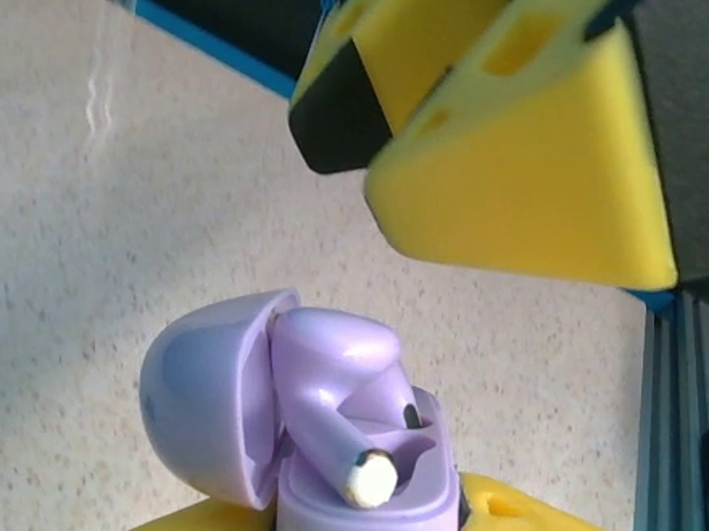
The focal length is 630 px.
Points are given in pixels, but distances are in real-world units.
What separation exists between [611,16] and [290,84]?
2.257ft

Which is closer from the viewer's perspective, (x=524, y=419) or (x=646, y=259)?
(x=646, y=259)

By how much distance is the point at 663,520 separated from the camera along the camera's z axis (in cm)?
39.5

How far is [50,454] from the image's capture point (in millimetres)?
288

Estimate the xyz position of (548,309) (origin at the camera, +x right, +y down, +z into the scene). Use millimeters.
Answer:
(166, 38, 533)

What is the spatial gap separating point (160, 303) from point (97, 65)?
31.0 centimetres

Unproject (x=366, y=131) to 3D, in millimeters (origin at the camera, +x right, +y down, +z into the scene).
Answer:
(3, -29, 135)

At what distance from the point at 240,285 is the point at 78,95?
24.5 cm

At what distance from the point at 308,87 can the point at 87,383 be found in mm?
253

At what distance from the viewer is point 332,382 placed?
2.90 inches

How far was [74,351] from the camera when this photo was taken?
33.6cm

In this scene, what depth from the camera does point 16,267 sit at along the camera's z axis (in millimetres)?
365

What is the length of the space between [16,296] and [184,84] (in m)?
0.326

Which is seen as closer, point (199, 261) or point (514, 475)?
point (514, 475)

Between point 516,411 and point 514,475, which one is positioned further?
point 516,411

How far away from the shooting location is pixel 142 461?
0.989 feet

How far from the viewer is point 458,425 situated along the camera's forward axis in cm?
39.4

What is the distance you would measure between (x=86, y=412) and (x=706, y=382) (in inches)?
19.48

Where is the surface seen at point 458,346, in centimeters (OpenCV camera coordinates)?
(7.6, 5.9, 45.5)

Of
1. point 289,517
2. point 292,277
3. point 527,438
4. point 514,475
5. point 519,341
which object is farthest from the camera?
point 519,341

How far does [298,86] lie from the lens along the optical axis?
0.448 ft

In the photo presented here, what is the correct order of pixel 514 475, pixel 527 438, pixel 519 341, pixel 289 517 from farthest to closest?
pixel 519 341 → pixel 527 438 → pixel 514 475 → pixel 289 517

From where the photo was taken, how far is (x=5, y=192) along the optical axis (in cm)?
41.0
